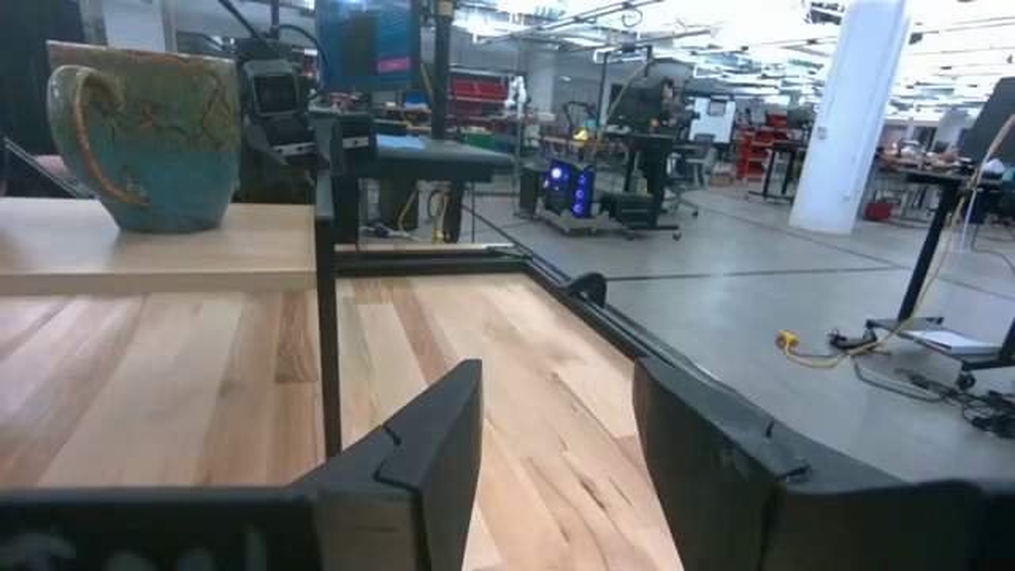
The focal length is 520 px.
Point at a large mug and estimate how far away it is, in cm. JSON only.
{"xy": [151, 134], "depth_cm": 29.7}
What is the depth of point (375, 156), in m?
0.566
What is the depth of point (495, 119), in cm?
453.9
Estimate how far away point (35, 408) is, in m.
0.376
